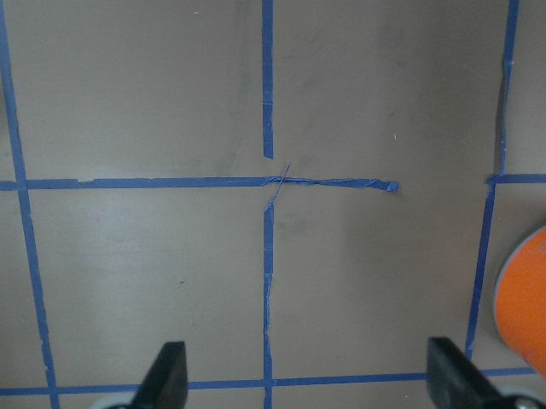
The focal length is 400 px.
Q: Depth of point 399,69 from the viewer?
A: Point 399,69 sits about 38.3cm away.
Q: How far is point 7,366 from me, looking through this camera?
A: 43.3cm from the camera.
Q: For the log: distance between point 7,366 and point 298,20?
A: 47.6cm
